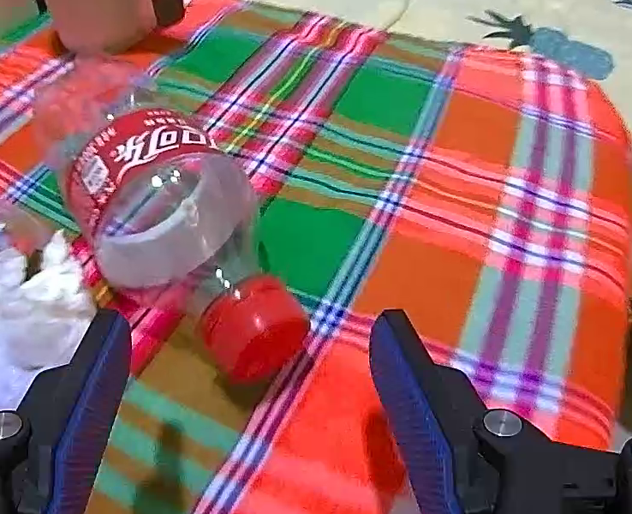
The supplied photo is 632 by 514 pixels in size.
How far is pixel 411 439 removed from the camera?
0.094 meters

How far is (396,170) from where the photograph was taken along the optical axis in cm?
24.6

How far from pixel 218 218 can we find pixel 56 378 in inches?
3.28

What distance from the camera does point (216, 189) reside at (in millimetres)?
164

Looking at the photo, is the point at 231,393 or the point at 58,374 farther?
the point at 231,393

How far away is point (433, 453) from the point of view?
3.24 inches

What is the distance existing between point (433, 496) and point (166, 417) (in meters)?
0.114

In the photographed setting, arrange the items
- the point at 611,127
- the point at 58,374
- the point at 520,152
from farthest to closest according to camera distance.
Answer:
1. the point at 611,127
2. the point at 520,152
3. the point at 58,374

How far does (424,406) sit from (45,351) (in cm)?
12.1

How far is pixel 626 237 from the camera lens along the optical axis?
0.757 ft

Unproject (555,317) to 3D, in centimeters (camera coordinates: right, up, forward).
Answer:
(9.6, -2.6, 19.6)

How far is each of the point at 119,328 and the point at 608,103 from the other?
0.325m

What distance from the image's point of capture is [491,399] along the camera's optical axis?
174mm

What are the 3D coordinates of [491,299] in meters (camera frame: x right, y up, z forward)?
(0.070, -0.018, 0.201)

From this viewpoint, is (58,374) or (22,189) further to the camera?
(22,189)

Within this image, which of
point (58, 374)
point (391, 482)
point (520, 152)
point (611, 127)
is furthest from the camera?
point (611, 127)

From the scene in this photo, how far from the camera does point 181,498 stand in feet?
0.497

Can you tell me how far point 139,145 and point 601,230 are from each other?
20.7 centimetres

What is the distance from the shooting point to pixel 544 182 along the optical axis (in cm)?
24.3

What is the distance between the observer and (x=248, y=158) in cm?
25.1

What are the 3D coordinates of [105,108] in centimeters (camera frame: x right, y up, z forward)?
(-8.0, 5.6, 18.6)

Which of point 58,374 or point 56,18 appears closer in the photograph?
point 58,374

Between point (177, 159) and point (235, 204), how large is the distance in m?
0.024
